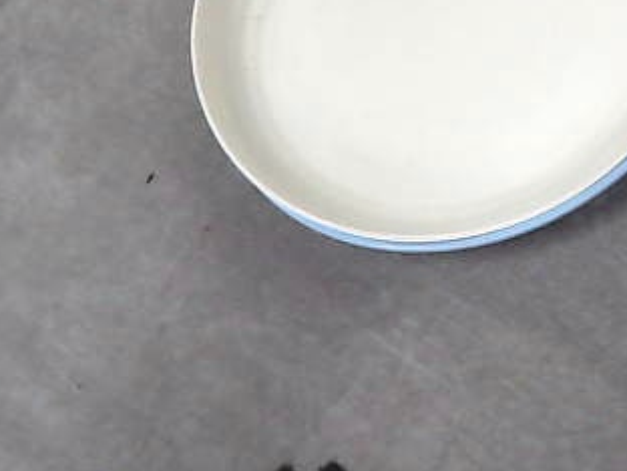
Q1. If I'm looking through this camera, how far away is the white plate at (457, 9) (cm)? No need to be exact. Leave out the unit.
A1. 38

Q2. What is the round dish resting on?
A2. The dish is resting on a grey, slightly mottled surface.

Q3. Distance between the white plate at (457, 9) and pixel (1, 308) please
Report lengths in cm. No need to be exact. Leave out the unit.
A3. 24

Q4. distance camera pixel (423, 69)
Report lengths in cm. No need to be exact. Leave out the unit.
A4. 38

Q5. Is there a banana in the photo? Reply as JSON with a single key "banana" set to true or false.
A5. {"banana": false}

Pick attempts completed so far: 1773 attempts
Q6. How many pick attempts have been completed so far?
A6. So far, 1773 pick attempts have been completed.

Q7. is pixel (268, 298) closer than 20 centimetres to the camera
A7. no

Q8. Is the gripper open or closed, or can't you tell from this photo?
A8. Can't tell

